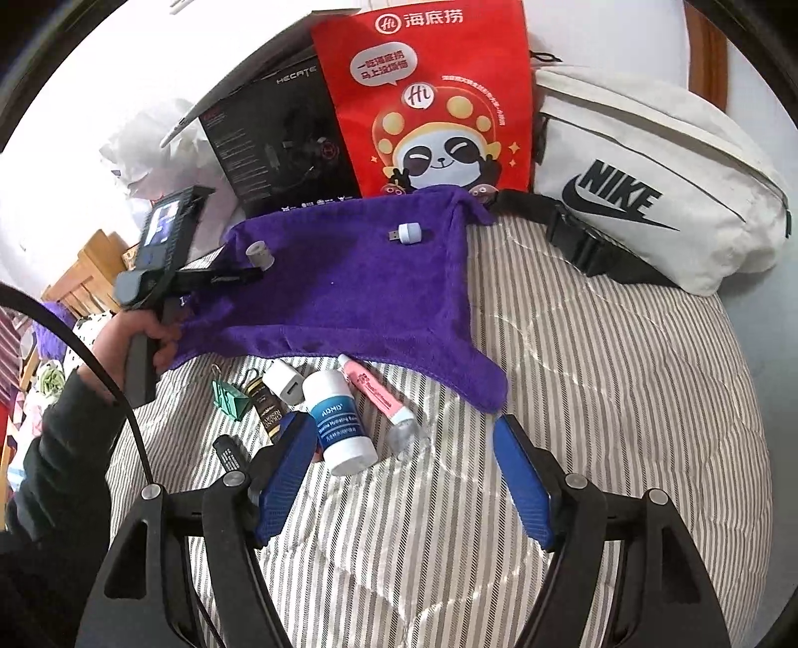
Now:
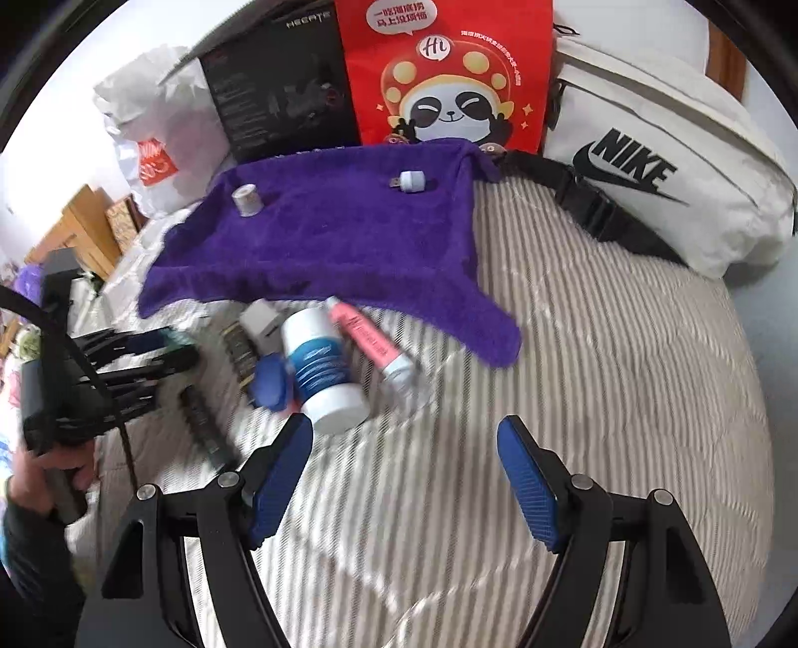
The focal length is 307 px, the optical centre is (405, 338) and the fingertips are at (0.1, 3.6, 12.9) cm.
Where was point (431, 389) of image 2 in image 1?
[431, 434]
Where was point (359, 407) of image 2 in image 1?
[370, 455]
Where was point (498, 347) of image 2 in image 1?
[488, 394]
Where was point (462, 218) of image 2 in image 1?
[453, 275]
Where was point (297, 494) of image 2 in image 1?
[320, 525]
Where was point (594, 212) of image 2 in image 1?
[581, 248]
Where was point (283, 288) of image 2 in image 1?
[298, 347]
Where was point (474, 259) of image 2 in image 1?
[466, 314]
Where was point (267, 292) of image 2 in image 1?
[284, 350]
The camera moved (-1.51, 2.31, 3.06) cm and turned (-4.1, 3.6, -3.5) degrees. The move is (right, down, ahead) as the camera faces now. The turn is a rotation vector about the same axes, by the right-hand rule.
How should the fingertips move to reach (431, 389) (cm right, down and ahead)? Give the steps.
Match in image 1: (431, 434)
Lens distortion: small
Without the rotation = (431, 434) rotated by (4.1, -3.6, 3.5) degrees = (406, 411)
Disparity in x = 406 - 431 = -25 px
Pixels from centre = 406 - 405 = 1 px
Depth = (focal length · move right - pixels from centre · move ahead) / disparity = (307 · (-1.51) - 1 · 3.06) / (-25) = (-463.57 - 3.06) / (-25) = -466.63 / (-25) = 18.7 cm
Right of the camera = (x - centre x) · depth / focal length = (431 - 405) · 18.7 / 307 = 1.6 cm
Down from the camera = (y - centre y) · depth / focal length = (389 - 338) · 18.7 / 307 = 3.1 cm
Offset = (right, down, depth) - fingertips = (1.6, 3.1, 18.7) - (0.1, 3.6, 12.9) = (1.5, -0.5, 5.8) cm
Between the fingers? no
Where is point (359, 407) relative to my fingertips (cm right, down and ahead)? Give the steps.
Match in image 1: (370, 455)
Lens distortion: too large to triangulate
Depth by eye ≈ 16.4 cm
Right of the camera = (x - centre x) · depth / focal length = (359 - 405) · 16.4 / 307 = -2.5 cm
Down from the camera = (y - centre y) · depth / focal length = (407 - 338) · 16.4 / 307 = 3.7 cm
Offset = (right, down, depth) - fingertips = (-2.5, 3.7, 16.4) - (0.1, 3.6, 12.9) = (-2.6, 0.1, 3.5) cm
Between the fingers? no
